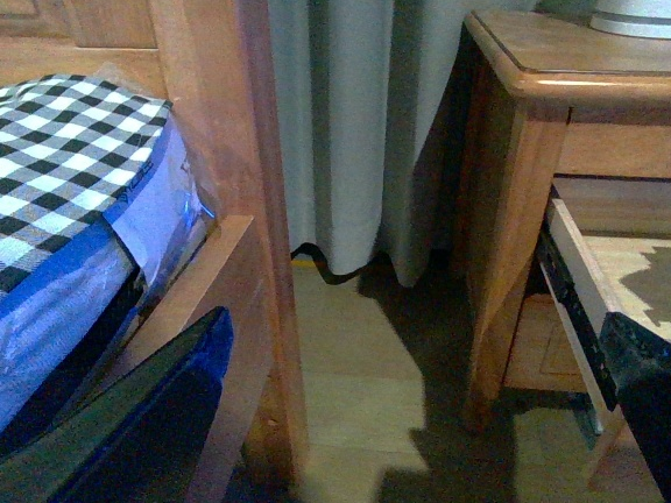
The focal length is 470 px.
- L/R of the black-and-white checked cover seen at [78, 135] w.r.t. gripper: Left
